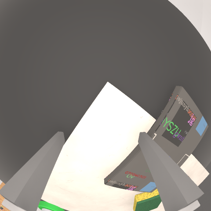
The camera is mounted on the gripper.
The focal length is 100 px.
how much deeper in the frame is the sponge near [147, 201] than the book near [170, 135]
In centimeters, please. 2.3 cm
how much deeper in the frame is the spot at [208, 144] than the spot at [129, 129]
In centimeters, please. 3.3 cm
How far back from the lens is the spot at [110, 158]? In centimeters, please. 13.4 cm
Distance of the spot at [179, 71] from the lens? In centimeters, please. 11.5 cm
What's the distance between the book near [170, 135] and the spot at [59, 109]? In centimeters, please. 15.2 cm
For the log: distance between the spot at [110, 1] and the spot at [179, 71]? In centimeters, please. 13.9 cm
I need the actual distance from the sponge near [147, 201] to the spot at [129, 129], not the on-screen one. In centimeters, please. 19.5 cm
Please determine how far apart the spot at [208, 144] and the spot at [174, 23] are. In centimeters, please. 28.9 cm
